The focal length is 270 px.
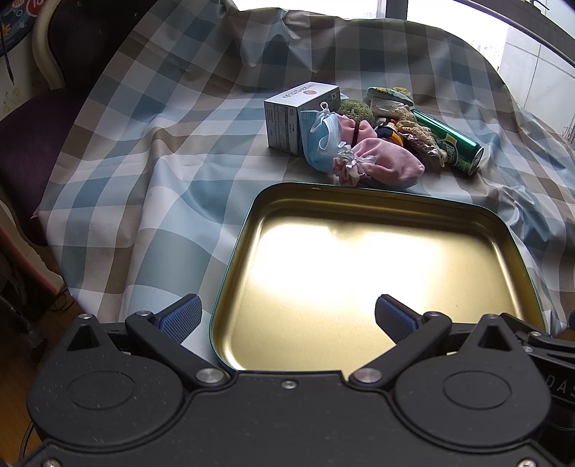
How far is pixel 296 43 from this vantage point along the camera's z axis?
540mm

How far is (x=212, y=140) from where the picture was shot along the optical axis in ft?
1.362

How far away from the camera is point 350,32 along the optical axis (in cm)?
51.7

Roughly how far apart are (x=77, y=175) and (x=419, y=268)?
1.884ft

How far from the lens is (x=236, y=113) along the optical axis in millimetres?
493

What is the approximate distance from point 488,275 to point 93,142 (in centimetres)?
69.3

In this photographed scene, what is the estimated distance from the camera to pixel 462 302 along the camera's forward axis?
0.222m

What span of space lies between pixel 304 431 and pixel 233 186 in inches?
12.42

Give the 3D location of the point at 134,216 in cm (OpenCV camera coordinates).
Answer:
(-20.9, -2.4, 31.7)

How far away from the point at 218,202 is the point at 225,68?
17.76 inches

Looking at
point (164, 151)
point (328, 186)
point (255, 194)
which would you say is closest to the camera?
point (328, 186)

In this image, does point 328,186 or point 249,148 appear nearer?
point 328,186

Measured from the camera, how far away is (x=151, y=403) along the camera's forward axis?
4.5 centimetres

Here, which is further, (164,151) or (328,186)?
(164,151)

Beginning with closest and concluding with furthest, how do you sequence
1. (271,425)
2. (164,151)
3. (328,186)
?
(271,425) < (328,186) < (164,151)

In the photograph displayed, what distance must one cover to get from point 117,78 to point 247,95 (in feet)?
1.032

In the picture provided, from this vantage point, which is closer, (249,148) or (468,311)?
(468,311)

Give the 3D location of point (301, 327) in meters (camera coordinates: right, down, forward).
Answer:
(0.010, 0.079, 0.218)

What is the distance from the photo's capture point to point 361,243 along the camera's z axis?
275 mm

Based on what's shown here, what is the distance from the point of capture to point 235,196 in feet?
1.057

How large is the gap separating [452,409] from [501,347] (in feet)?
0.137

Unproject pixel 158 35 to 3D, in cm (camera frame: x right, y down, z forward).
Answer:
(-31.1, -47.1, 44.5)

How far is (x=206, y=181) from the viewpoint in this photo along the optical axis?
343mm
